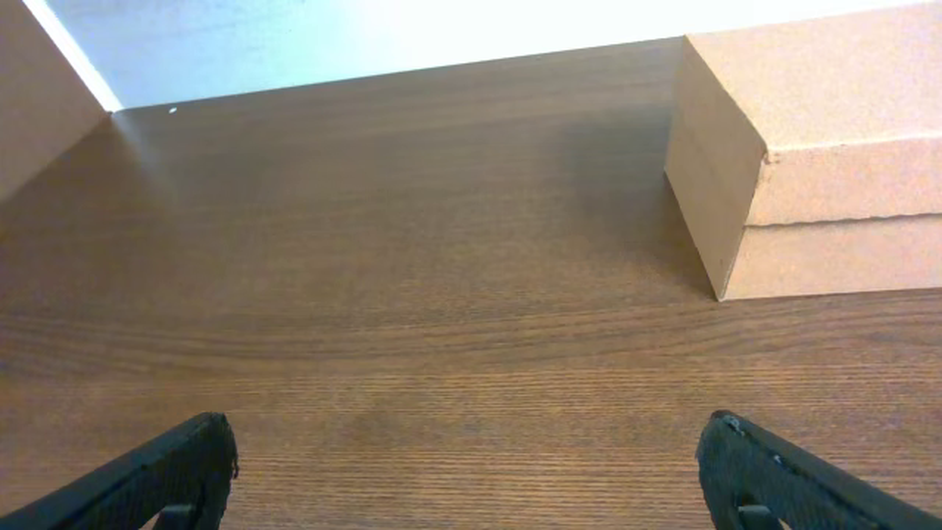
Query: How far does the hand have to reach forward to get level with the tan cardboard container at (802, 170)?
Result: 5.3 inches.
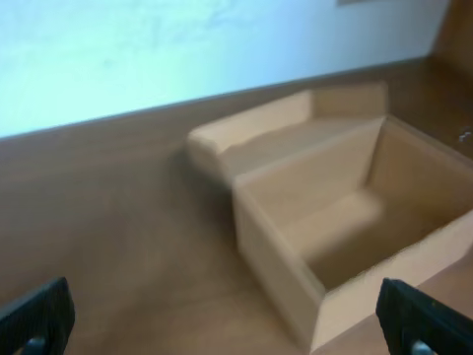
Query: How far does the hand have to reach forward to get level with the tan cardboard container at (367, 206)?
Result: 10.7 inches.
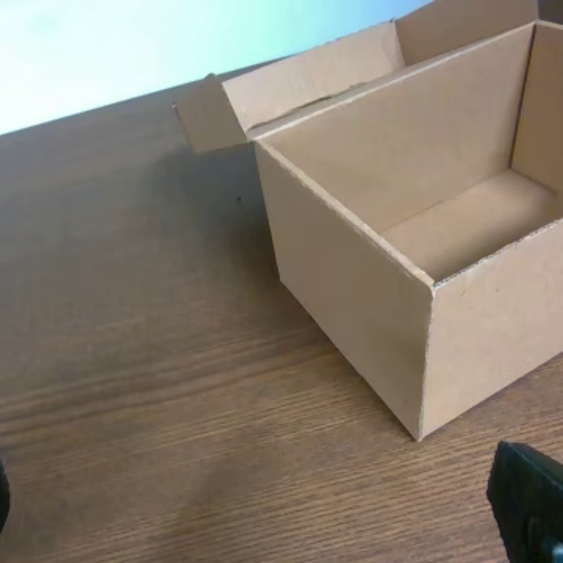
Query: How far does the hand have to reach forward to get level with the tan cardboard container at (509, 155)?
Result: 11.5 inches.
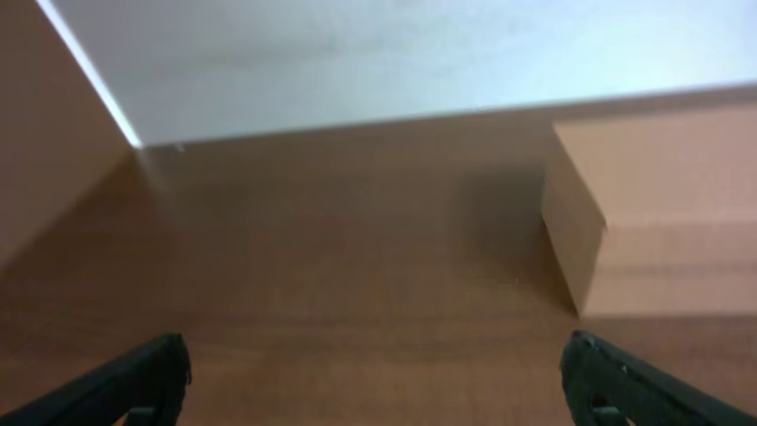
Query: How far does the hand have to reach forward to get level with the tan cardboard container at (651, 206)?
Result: 6.0 inches.
